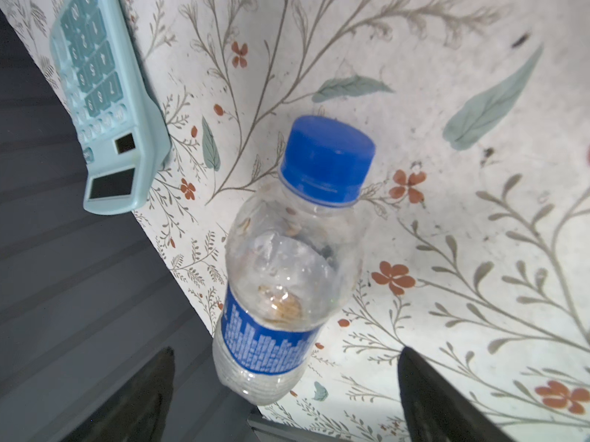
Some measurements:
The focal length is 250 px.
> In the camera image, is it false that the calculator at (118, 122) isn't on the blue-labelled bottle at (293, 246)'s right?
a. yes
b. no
b. no
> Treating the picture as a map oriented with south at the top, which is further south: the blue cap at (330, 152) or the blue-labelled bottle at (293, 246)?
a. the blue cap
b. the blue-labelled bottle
a. the blue cap
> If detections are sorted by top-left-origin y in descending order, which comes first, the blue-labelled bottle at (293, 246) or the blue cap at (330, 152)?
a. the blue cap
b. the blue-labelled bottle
b. the blue-labelled bottle
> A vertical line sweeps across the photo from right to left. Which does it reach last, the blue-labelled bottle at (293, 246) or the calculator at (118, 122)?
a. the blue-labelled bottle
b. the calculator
b. the calculator
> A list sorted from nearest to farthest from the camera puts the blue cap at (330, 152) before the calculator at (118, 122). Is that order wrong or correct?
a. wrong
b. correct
b. correct
